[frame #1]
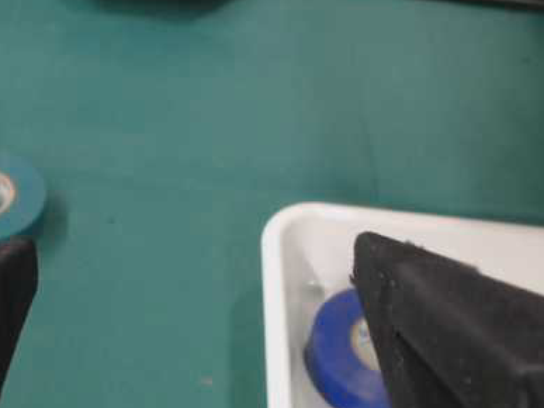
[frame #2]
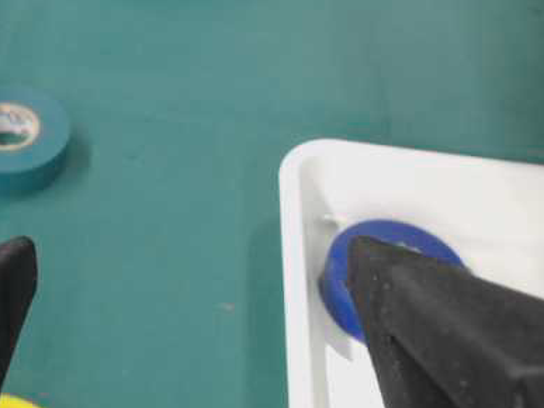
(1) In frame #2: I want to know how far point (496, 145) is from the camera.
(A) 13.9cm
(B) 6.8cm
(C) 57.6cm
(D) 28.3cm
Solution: (C)
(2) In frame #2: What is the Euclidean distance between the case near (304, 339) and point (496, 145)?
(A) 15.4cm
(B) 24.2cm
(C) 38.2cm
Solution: (B)
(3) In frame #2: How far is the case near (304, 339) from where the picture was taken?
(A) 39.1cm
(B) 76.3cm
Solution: (A)
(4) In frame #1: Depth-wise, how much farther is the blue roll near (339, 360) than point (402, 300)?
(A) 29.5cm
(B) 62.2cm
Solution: (A)
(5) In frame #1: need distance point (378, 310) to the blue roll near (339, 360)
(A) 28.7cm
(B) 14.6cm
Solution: (A)
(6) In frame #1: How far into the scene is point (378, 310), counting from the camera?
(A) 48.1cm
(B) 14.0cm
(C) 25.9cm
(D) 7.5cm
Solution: (B)
